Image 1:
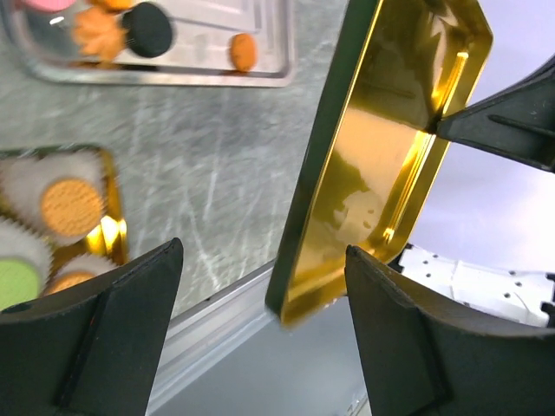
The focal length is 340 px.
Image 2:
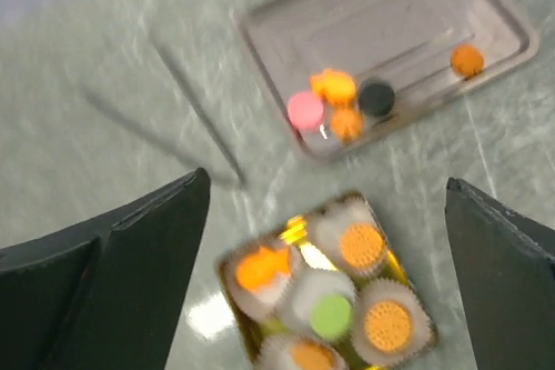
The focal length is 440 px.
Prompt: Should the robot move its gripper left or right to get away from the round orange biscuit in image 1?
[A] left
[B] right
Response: [B] right

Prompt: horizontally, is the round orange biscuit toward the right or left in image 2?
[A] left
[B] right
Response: [B] right

